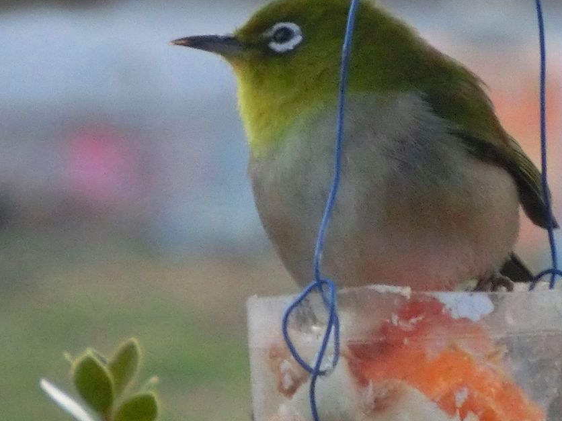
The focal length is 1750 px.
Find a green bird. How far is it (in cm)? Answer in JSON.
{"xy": [390, 148], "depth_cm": 28.8}
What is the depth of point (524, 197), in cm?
31.1
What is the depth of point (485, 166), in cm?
29.9
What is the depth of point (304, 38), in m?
0.301
